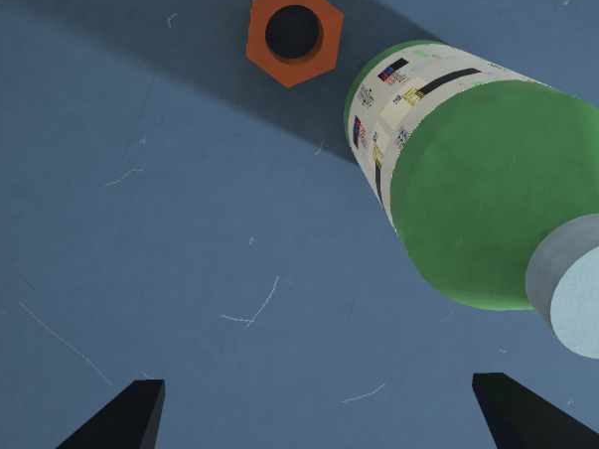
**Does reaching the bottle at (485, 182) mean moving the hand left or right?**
Right

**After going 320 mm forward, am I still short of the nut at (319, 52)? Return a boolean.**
False

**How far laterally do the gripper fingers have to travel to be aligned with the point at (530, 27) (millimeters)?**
Right: 110 mm

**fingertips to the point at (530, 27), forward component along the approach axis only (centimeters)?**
17.5 cm

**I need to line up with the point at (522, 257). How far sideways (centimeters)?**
Right: 5.0 cm

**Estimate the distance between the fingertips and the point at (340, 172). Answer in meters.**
0.177 m

